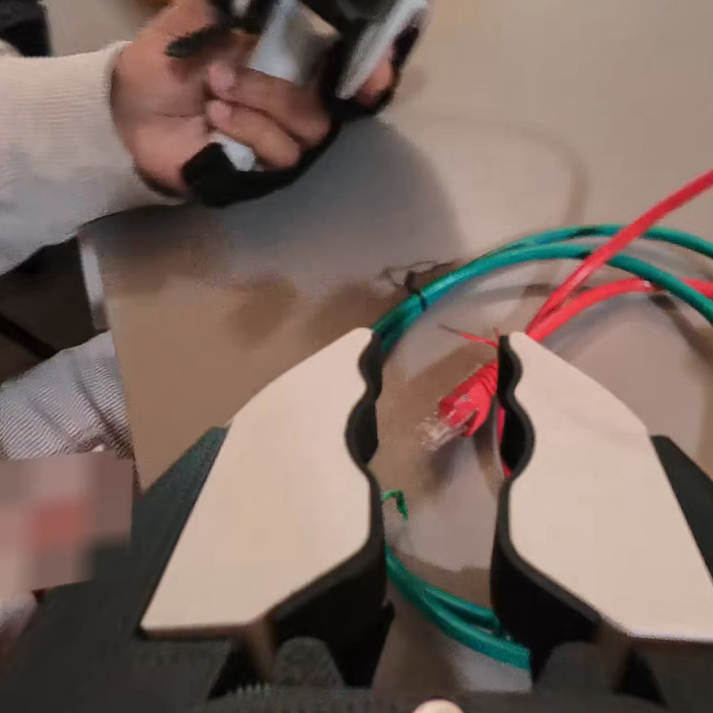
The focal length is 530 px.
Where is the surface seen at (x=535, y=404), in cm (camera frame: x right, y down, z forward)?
(3.5, 0.9, 9.8)

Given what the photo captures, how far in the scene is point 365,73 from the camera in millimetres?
221

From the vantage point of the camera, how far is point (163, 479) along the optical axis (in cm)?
8.9

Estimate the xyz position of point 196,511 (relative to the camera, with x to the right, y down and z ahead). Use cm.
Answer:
(-2.2, 2.3, 8.2)

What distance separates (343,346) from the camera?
0.398 ft

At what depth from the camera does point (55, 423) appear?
0.366 meters

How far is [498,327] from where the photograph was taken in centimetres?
22.5

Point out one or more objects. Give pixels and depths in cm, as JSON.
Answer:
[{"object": "red plug", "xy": [463, 402], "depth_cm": 18.8}]

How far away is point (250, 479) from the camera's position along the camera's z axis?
0.286 feet

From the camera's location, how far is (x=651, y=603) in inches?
2.41

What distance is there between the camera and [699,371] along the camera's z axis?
19.0cm
